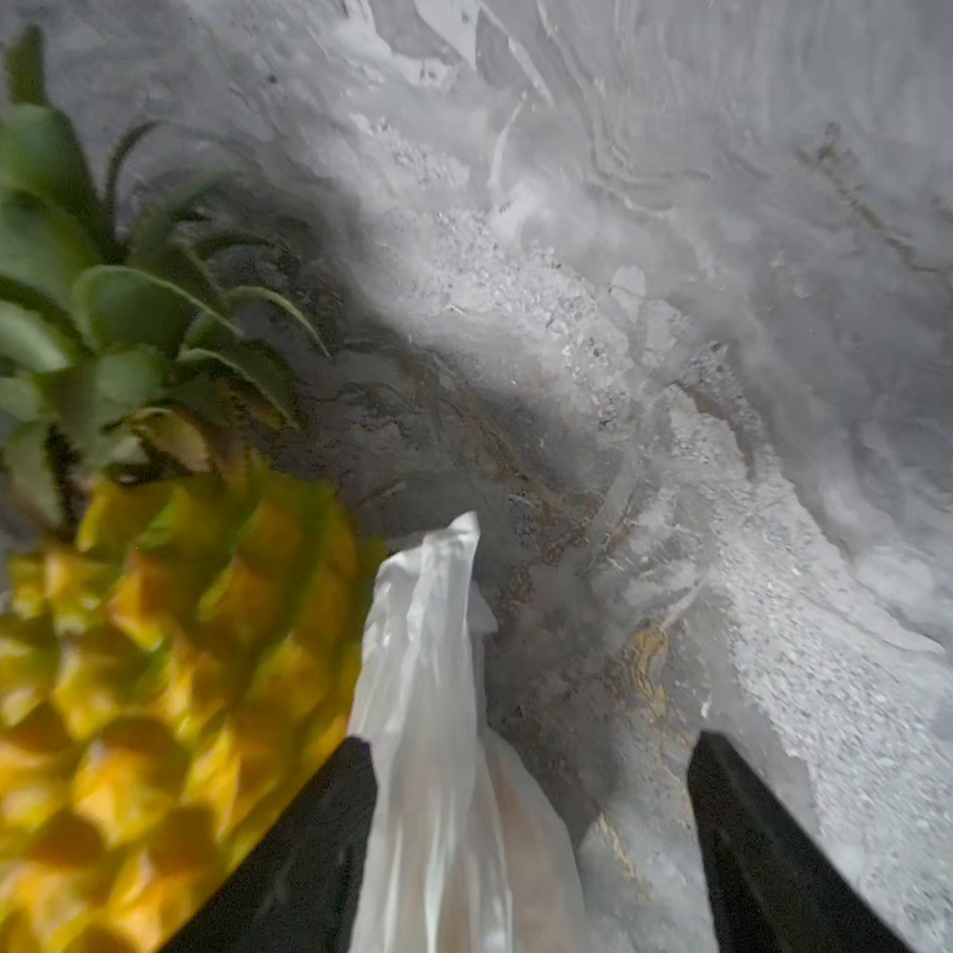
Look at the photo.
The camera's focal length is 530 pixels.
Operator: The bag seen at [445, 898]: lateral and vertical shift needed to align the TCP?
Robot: 19mm to the left and 34mm down.
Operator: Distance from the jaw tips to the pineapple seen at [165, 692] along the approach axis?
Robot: Approx. 15mm.
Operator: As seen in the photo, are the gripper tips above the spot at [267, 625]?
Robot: No.
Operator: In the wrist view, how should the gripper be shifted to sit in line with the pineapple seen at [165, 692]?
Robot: 77mm to the left and 1mm up.
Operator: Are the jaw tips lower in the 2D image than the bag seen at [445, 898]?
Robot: No.
